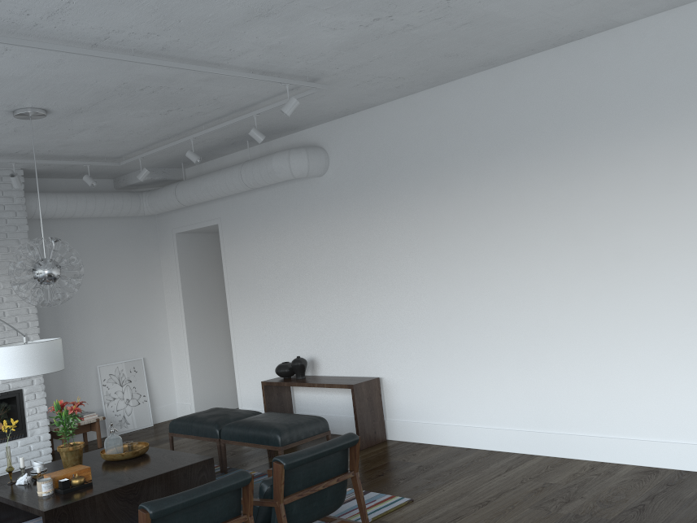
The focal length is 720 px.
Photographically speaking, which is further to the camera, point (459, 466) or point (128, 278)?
point (128, 278)

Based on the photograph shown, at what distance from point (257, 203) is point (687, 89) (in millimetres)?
4683

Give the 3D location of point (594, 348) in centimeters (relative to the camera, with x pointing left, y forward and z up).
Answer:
(-189, 560, -67)

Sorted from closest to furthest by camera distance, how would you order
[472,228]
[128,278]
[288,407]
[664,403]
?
[664,403], [472,228], [288,407], [128,278]

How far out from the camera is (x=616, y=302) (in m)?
5.45

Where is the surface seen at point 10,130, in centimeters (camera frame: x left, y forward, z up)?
(291, 613, 113)

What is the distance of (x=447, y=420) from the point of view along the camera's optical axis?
21.6 ft

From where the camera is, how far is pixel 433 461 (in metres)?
6.14

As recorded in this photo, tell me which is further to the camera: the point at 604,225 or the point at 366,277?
the point at 366,277

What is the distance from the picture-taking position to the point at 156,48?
14.9 ft

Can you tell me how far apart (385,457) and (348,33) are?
12.1 ft

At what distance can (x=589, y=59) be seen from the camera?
5463mm

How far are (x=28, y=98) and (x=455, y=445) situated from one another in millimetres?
4573

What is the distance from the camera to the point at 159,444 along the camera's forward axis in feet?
26.5

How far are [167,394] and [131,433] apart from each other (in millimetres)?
791

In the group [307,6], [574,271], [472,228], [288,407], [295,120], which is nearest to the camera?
[307,6]

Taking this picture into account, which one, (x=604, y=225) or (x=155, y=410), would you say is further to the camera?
(x=155, y=410)

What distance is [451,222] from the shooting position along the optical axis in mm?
6414

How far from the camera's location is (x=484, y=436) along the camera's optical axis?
20.7ft

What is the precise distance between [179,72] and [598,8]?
2.91 meters

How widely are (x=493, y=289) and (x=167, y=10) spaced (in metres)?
3.55

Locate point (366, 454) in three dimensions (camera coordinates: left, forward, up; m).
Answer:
(-0.16, 6.63, -1.76)

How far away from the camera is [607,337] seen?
5526 mm
